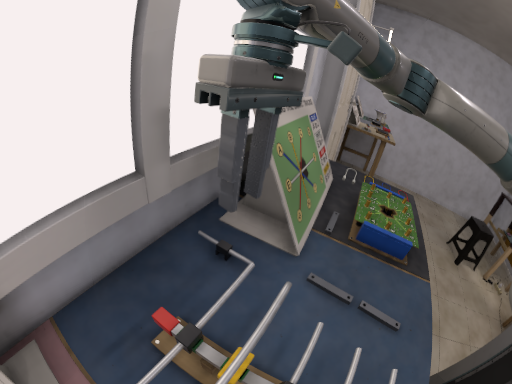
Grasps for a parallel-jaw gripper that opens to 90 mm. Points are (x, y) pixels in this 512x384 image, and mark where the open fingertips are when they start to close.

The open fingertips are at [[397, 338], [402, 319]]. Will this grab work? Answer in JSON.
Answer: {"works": false, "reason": "slips"}

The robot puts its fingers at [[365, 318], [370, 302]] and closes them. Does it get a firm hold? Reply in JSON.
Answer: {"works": true}

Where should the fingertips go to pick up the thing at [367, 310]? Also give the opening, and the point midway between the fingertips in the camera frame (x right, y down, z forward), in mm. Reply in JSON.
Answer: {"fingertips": [[375, 324], [381, 309]], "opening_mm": 40, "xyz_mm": [226, 230, 314]}

